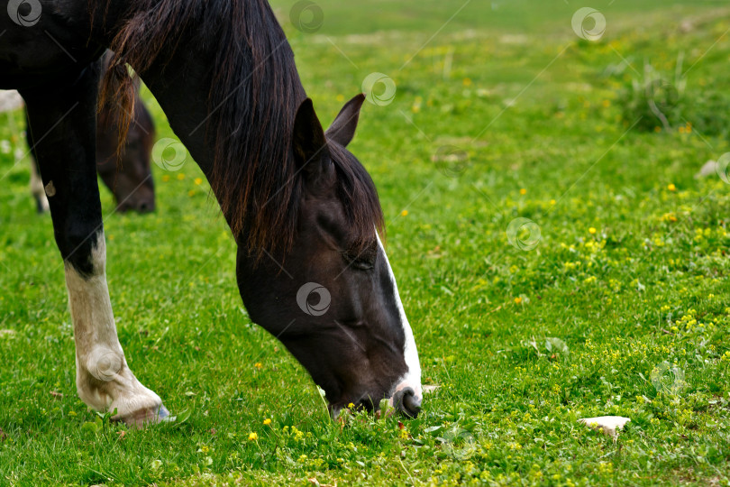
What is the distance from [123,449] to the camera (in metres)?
7.37

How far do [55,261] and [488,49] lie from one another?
998 inches

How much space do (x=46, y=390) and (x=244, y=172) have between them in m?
3.10

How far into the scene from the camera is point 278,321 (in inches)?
282

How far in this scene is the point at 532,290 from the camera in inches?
432

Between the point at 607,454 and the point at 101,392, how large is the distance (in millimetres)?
3345

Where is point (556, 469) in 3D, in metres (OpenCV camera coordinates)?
(0.79, 0.93, 5.98)

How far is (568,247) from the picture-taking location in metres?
11.5

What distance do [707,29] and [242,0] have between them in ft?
102

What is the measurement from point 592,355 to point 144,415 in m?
2.61

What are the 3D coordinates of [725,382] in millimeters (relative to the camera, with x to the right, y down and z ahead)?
(1843, 711, 7387)

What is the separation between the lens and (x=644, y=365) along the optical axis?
7.97m

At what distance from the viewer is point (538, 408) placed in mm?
7555

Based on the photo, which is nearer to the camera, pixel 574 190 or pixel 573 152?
pixel 574 190

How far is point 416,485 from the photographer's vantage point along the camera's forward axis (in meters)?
6.00

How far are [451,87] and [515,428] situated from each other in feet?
74.9

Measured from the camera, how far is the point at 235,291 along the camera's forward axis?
12.5 meters

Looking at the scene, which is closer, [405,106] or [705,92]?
[705,92]

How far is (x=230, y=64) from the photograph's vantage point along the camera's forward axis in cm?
668

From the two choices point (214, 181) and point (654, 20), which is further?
point (654, 20)

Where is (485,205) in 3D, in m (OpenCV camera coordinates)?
(1.30, -0.41, 15.61)

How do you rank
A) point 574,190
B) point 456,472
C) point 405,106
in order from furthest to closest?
point 405,106 → point 574,190 → point 456,472

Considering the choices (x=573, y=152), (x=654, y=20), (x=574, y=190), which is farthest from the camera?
(x=654, y=20)
